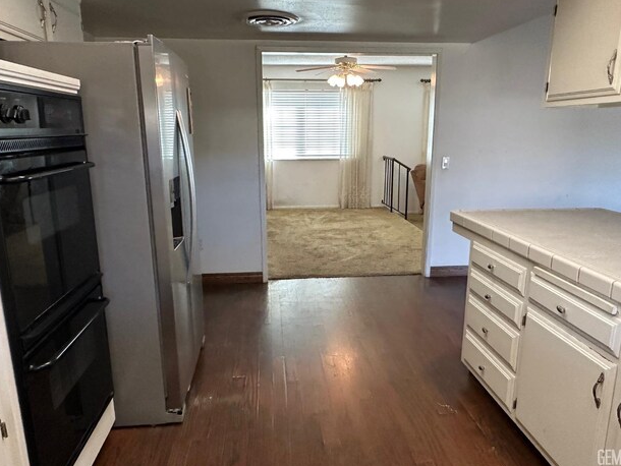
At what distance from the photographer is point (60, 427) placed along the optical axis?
5.07 feet

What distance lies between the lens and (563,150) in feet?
14.0

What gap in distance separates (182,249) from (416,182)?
539 cm

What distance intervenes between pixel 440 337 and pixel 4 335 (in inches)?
101

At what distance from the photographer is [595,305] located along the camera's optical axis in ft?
4.88

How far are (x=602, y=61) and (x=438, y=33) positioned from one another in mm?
1801

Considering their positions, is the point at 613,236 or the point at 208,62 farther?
the point at 208,62

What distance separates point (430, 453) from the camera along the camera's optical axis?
1.98 metres

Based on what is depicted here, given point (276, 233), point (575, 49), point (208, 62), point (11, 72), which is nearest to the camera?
point (11, 72)

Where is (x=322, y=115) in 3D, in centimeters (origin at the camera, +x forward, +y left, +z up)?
(775, -20, 203)

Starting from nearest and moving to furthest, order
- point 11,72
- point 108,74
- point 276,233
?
1. point 11,72
2. point 108,74
3. point 276,233

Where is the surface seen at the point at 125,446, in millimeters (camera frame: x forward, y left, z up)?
(2021, 836, -965)

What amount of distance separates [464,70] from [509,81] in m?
0.43

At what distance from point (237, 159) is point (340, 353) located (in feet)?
6.66

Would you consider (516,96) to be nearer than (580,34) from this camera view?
No

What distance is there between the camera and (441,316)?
3450mm

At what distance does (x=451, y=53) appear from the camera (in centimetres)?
400

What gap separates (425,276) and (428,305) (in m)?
0.76

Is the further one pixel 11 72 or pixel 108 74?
pixel 108 74

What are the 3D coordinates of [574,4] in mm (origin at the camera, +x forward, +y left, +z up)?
(2174, -1283, 1110)

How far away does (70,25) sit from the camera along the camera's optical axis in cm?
254

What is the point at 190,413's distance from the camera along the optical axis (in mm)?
2249

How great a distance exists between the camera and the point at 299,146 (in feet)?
25.7
